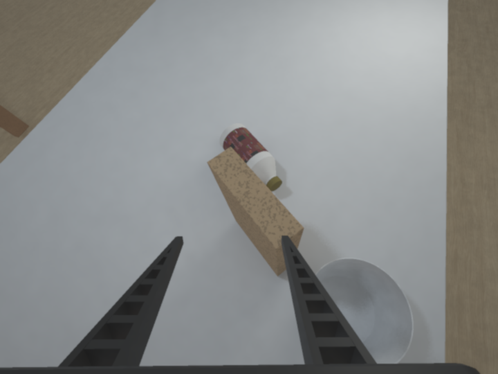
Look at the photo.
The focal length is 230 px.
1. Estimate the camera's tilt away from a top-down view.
28°
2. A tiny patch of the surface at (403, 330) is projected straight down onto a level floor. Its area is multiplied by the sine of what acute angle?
3°
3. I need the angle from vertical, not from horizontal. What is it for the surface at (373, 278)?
8°
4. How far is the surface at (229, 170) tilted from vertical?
90°
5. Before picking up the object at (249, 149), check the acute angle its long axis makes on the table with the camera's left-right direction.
56°
